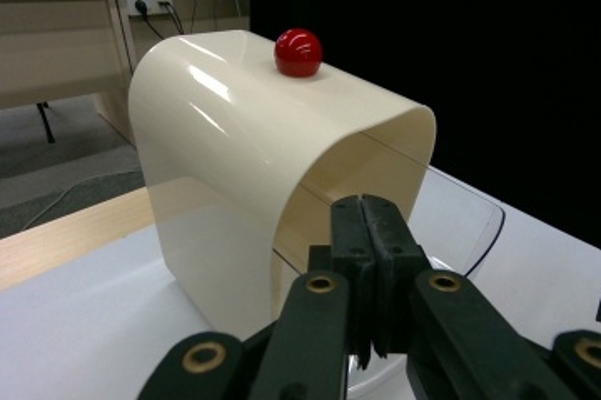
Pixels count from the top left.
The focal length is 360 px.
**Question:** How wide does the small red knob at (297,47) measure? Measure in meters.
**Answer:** 0.024 meters

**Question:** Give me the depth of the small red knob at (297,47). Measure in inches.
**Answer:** 7.3 inches

